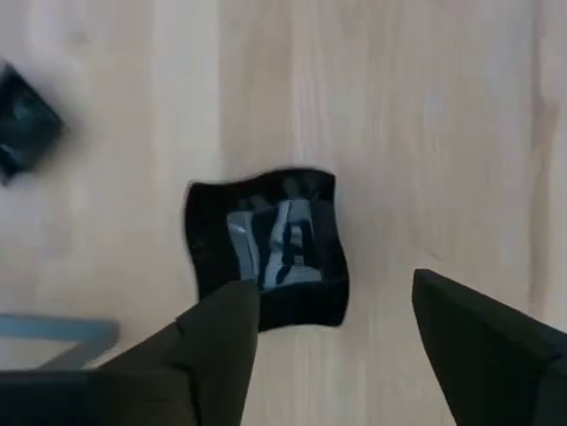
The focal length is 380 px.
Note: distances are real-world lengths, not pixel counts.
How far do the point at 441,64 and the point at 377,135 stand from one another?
0.180 feet

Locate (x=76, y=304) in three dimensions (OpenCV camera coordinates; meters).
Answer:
(-0.144, 0.064, 0.269)

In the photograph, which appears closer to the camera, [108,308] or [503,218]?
[503,218]

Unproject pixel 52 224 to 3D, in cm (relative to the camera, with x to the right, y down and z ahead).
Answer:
(-16.1, 0.8, 27.1)

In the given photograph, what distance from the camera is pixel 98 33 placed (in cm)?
26.2

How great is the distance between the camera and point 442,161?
222 mm

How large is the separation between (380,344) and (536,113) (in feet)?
0.533

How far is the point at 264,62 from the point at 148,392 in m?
0.226

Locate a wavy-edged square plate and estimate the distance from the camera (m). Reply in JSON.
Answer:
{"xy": [268, 246], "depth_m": 0.204}

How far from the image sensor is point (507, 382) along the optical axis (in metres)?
0.064

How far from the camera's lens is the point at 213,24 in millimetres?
247

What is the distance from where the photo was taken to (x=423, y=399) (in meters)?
0.226

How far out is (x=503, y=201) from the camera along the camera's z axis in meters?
0.216

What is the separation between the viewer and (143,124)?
25.7 centimetres

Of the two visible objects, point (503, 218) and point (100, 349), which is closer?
point (503, 218)

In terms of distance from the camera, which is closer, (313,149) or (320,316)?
(320,316)

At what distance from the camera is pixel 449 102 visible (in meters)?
0.220
